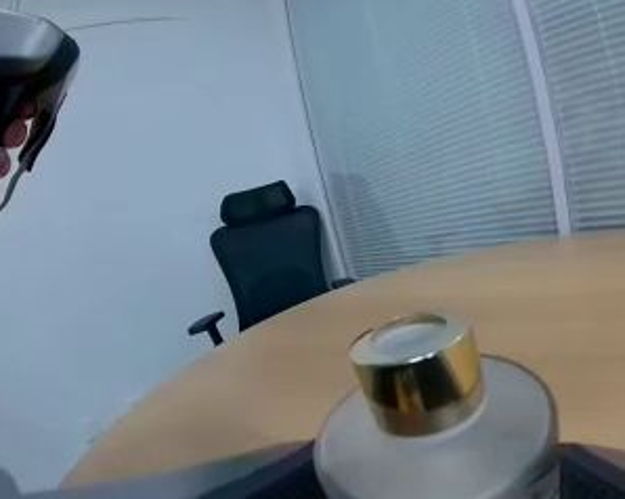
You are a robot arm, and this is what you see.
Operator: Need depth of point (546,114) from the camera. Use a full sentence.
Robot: The estimated depth of point (546,114) from the camera is 58.3 cm.
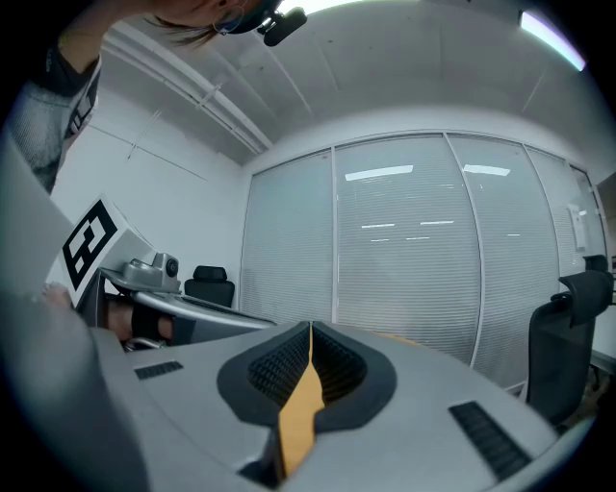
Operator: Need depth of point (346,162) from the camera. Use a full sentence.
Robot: The estimated depth of point (346,162) from the camera is 118.1 cm.
